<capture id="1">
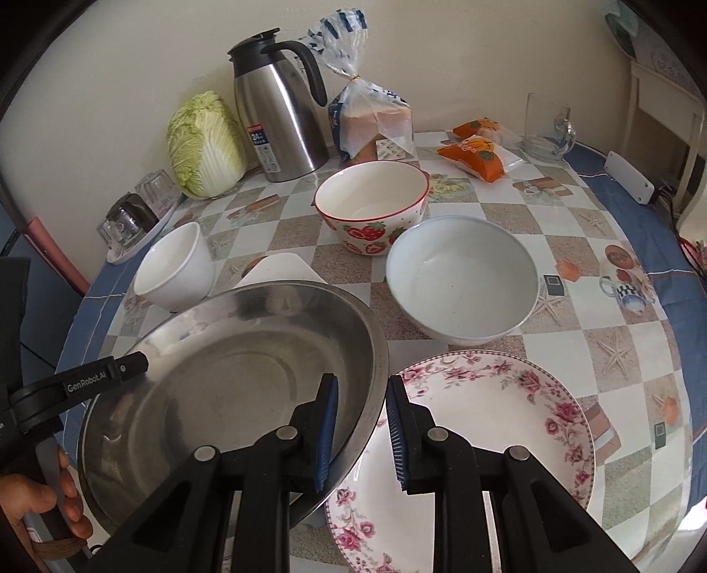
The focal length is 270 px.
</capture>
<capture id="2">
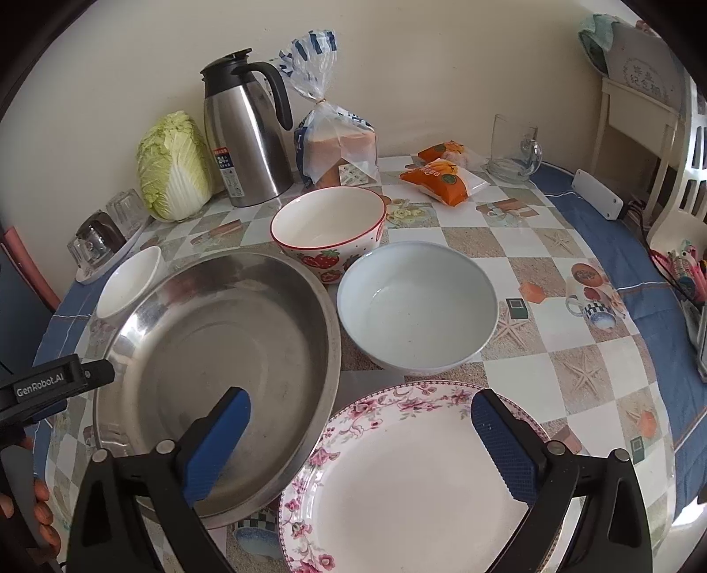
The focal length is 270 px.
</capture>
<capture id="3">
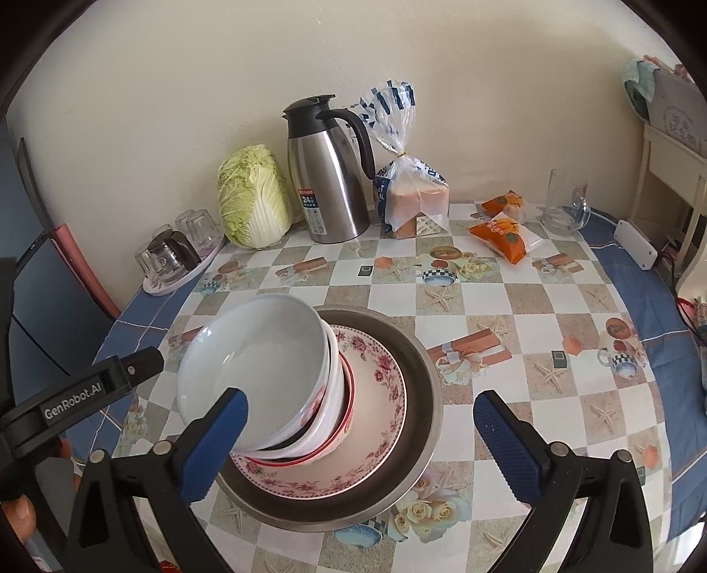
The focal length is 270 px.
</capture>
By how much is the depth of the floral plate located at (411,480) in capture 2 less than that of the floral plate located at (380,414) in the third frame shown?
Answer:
8.4cm
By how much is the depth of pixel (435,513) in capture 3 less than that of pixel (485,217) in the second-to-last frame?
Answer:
13.4cm
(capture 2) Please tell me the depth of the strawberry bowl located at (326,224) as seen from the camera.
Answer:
~30.7cm
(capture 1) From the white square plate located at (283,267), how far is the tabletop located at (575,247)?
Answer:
~32.4cm
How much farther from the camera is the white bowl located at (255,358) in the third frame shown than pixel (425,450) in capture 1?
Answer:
11.5cm
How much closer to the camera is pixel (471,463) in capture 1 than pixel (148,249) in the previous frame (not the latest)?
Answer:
21.1cm
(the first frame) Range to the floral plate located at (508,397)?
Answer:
~16.7cm
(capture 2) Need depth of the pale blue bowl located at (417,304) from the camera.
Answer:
~22.1cm
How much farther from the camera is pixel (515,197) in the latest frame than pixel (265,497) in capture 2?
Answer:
33.9cm
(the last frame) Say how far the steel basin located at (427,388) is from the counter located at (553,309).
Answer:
~23.8cm
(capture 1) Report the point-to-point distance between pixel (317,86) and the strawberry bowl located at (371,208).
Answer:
~21.5cm
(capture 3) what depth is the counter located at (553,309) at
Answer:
~30.6cm
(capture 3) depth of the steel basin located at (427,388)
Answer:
~22.0cm
